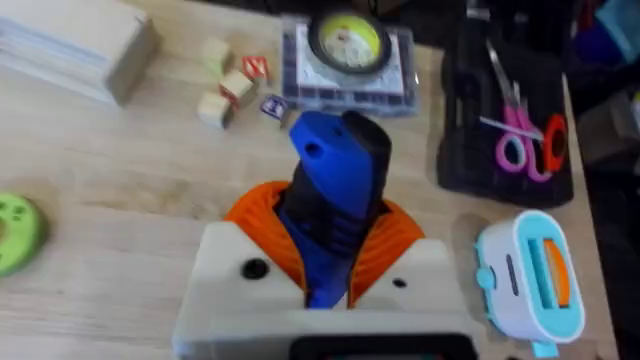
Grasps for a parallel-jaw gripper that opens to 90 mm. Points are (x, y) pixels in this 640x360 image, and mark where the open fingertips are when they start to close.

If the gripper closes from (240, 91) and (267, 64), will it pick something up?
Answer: No

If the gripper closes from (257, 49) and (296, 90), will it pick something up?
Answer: No

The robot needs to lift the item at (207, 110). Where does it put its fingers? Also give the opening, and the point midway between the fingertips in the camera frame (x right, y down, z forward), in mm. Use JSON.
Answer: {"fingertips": [[211, 88], [249, 111]], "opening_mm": 58, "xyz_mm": [-123, -99, 480]}

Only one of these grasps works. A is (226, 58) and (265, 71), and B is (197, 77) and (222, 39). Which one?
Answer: B

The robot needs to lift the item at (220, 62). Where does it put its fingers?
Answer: [[198, 53], [237, 69]]

